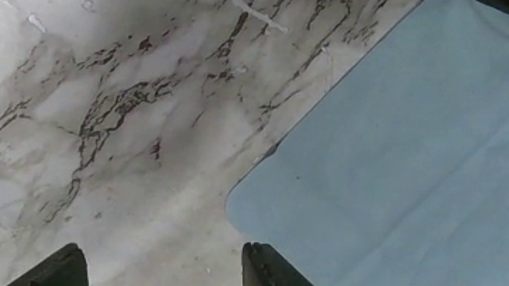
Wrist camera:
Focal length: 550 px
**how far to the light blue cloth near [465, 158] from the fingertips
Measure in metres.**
0.133m

